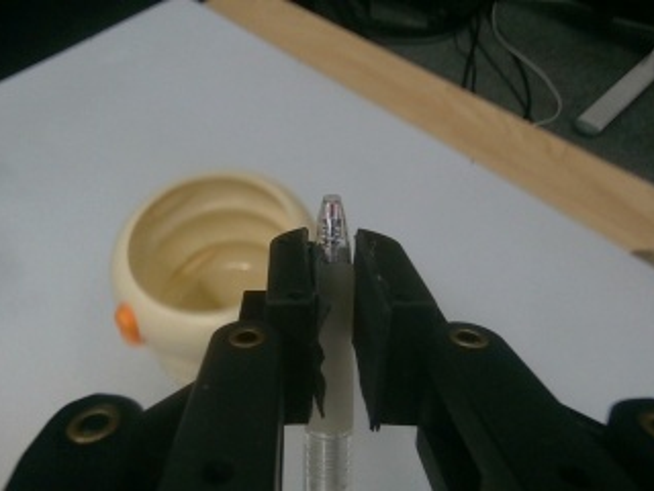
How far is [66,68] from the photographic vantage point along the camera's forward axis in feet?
1.425

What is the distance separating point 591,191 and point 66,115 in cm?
46.6

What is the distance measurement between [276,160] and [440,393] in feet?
1.047

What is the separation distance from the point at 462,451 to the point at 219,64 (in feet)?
1.476

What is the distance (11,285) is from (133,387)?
125 millimetres

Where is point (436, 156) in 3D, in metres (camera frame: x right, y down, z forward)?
(0.089, -0.073, 0.375)

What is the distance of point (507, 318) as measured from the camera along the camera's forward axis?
29.4cm

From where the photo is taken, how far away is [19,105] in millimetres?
401

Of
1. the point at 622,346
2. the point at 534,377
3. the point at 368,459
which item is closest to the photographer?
the point at 534,377

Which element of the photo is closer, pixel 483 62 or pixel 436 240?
pixel 436 240

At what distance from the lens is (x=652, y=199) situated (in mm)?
381

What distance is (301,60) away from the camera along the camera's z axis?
1.565ft

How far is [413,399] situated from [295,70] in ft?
1.355

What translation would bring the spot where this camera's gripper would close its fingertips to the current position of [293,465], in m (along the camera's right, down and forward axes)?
(-0.017, 0.113, 0.127)

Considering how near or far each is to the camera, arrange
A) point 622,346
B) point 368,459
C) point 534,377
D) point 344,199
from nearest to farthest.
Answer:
point 534,377 < point 368,459 < point 622,346 < point 344,199

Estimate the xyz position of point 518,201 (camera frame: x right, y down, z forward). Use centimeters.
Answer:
(14.4, -3.3, 35.0)

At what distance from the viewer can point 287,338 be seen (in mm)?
77

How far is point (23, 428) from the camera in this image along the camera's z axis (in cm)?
24.3

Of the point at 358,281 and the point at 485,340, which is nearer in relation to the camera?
the point at 485,340

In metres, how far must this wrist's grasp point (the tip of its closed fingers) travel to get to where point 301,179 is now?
0.252

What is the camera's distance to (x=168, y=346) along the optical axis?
0.612ft

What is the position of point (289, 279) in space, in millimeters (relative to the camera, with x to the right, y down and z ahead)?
(-7, 6, 83)

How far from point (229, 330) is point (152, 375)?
0.729ft

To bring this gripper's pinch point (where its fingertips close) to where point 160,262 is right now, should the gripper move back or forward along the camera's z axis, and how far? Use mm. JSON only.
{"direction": "forward", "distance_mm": 134}

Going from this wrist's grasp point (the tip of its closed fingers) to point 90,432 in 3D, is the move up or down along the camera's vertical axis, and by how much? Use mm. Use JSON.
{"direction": "down", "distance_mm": 18}

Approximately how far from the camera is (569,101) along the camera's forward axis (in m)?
1.381

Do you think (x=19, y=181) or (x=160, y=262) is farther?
(x=19, y=181)
